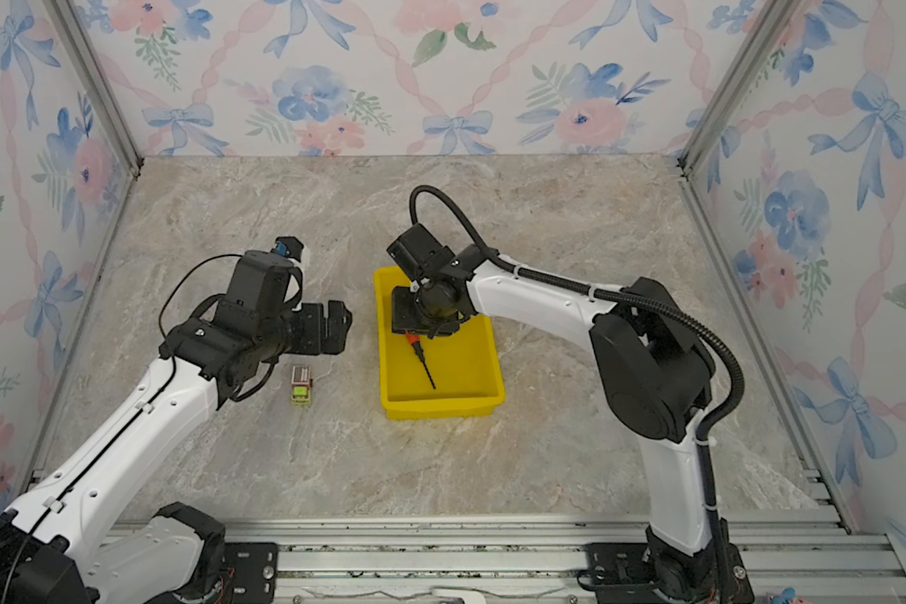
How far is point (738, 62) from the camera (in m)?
1.053
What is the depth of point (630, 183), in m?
1.189
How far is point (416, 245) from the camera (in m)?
0.775
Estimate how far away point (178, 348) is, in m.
0.568
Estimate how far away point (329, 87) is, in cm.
112.5
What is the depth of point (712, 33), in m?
1.025
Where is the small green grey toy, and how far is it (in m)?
(302, 379), 0.889 m
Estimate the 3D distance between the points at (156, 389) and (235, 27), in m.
0.708
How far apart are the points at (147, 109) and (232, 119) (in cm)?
16.7
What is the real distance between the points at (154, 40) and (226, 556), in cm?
83.9
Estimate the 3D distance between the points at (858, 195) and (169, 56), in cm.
112.5
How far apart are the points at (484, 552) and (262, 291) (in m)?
0.488
